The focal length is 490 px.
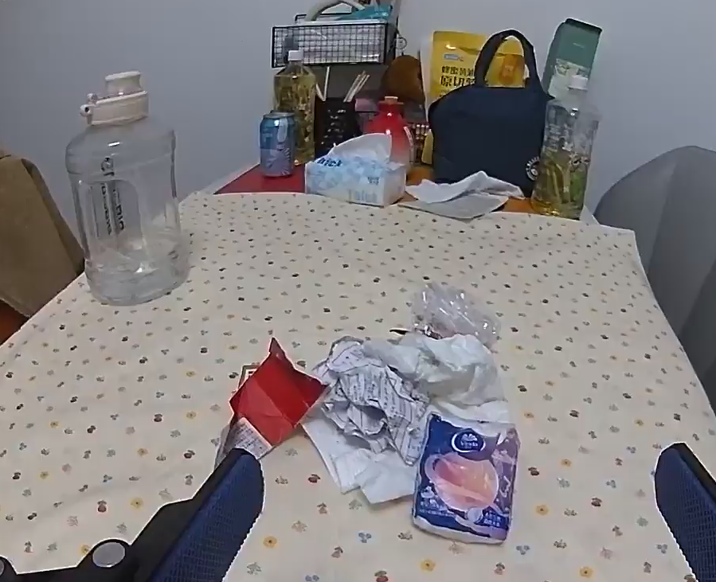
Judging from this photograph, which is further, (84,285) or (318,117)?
(318,117)

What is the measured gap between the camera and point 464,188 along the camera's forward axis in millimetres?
779

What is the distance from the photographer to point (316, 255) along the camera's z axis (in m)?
0.576

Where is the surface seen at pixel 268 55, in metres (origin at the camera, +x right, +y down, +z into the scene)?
(-0.247, -0.584, 1.119)

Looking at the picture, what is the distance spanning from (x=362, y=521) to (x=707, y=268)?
752 millimetres

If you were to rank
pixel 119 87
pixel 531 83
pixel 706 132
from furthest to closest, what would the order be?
pixel 706 132 > pixel 531 83 > pixel 119 87

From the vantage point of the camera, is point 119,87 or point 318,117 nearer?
point 119,87

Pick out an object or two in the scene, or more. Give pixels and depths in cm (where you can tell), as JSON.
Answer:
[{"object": "tissue box", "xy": [356, 175], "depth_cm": 71.5}, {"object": "navy bag", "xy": [490, 123], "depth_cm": 77.1}, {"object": "large clear water jug", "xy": [127, 203]}, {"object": "clear plastic wrapper", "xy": [454, 310]}, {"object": "blue-purple packet", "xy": [467, 482], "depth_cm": 25.2}, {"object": "torn red carton", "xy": [275, 402], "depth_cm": 32.1}]

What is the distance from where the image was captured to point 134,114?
0.425 metres

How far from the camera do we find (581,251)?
1.998ft

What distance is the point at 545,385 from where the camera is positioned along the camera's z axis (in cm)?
36.7

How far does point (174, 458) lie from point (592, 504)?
27.5cm

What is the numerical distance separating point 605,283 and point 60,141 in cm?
160.1

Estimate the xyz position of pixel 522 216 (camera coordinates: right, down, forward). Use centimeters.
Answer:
(23.9, -11.3, 69.0)

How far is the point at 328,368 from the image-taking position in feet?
1.018

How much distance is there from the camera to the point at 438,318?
0.406m

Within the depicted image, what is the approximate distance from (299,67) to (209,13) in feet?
1.458

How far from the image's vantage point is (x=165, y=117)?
1.241 m
